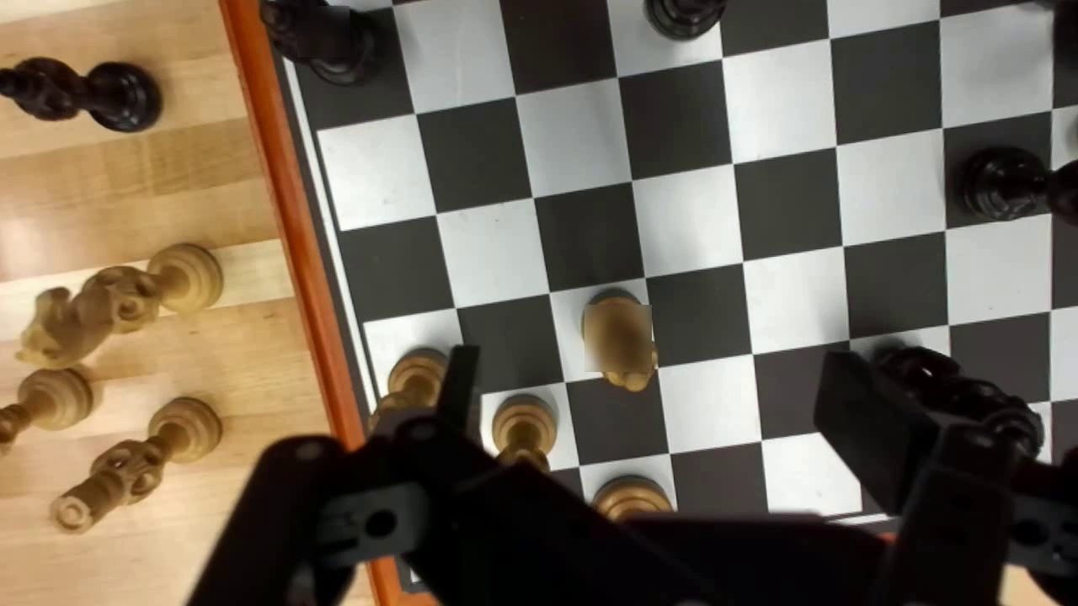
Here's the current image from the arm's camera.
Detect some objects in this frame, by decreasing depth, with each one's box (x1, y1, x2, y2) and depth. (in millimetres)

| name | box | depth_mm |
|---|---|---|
| wooden chess piece | [51, 397, 222, 534] | 285 |
| wooden chess piece | [0, 369, 93, 455] | 281 |
| wooden chess piece | [492, 394, 557, 471] | 258 |
| wooden chess piece | [369, 348, 447, 432] | 256 |
| black chess piece | [0, 57, 162, 133] | 248 |
| chess board | [275, 0, 1078, 528] | 244 |
| black chess piece | [958, 147, 1078, 225] | 227 |
| black chess piece | [877, 347, 1045, 457] | 226 |
| wooden chess piece | [582, 290, 657, 392] | 224 |
| black chess piece | [259, 0, 383, 86] | 209 |
| wooden chess piece | [16, 244, 223, 369] | 203 |

